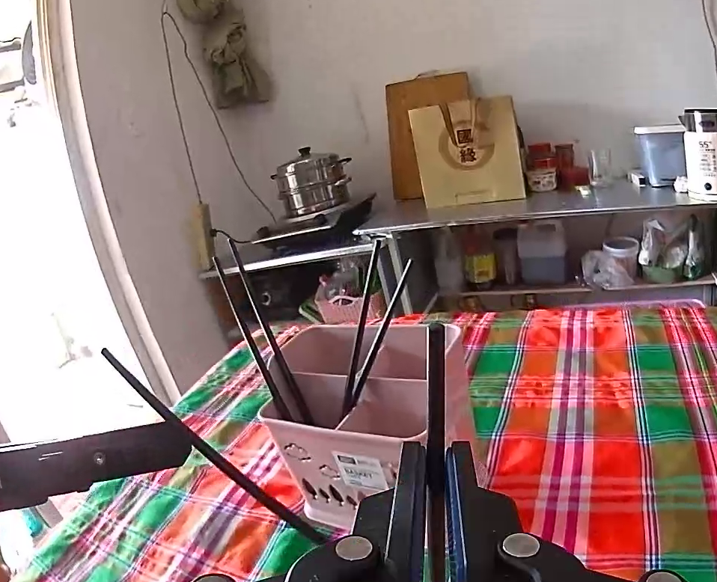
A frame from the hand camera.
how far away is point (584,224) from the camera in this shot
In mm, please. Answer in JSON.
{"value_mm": 1443}
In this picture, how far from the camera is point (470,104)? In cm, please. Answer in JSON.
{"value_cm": 125.0}
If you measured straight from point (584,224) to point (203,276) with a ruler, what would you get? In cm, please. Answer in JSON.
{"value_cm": 135.2}
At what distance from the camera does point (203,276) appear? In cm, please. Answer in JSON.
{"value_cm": 161.0}
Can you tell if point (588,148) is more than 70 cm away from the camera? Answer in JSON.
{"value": true}
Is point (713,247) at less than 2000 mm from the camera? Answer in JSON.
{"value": true}
